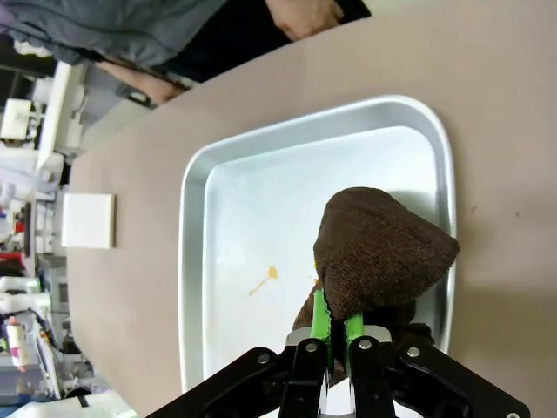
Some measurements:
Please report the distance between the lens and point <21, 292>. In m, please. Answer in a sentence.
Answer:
Relative to the camera, point <21, 292> sits at a depth of 1.909 meters.
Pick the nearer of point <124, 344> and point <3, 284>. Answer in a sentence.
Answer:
Between point <124, 344> and point <3, 284>, the lens is nearest to point <124, 344>.
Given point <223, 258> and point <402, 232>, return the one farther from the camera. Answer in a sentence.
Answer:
When point <223, 258> and point <402, 232> are compared by camera distance, the farther is point <223, 258>.
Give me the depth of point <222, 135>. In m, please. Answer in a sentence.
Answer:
The estimated depth of point <222, 135> from the camera is 0.367 meters.
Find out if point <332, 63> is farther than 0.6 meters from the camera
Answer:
Nope
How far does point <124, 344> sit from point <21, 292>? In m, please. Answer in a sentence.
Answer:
The direct distance between point <21, 292> and point <124, 344> works out to 2.221 meters.
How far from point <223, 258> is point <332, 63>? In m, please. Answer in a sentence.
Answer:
Between point <332, 63> and point <223, 258>, the distance is 0.234 meters.
